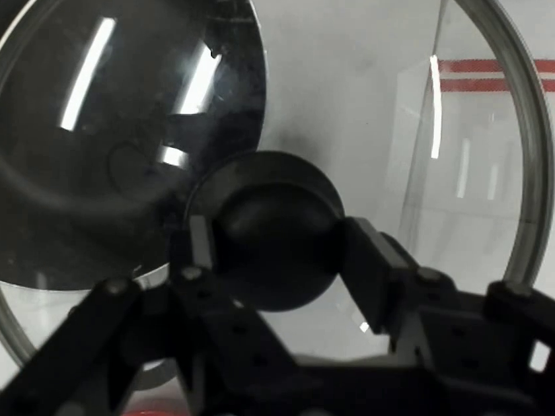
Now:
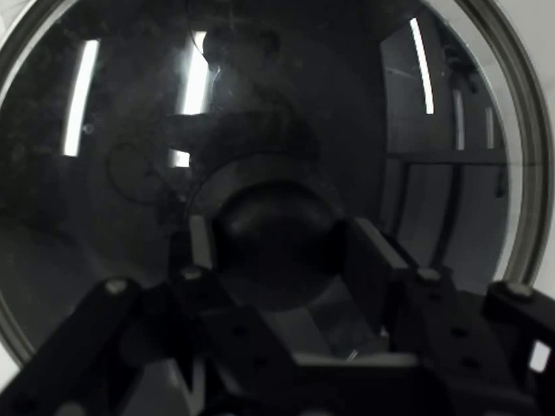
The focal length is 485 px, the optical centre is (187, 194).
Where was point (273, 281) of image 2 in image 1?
moved
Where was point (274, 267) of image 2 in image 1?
moved
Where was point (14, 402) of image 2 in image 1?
on the gripper
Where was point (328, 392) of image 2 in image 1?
on the gripper
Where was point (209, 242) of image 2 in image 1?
on the gripper
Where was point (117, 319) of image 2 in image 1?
on the gripper
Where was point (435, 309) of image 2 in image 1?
on the gripper
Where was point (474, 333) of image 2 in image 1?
on the gripper
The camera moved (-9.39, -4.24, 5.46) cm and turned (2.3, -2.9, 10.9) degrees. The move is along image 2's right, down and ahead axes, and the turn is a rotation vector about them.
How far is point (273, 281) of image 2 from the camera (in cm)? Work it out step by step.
Match in image 1: it moved, so can't triangulate
Estimated depth: about 16.5 cm
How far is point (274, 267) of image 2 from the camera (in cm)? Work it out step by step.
Match in image 1: it moved, so can't triangulate
Estimated depth: about 16.4 cm
